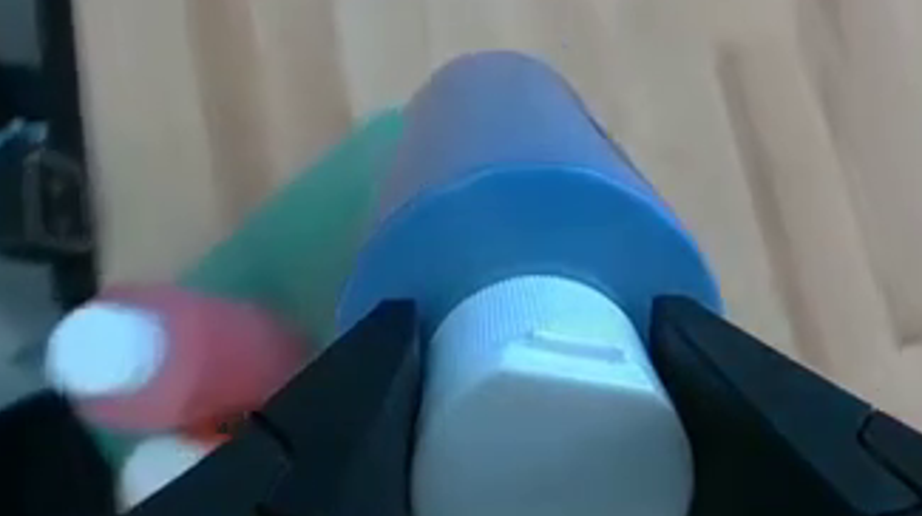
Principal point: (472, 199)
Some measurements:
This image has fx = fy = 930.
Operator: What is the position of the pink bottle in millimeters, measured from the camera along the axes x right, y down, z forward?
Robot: (-96, 55, 301)
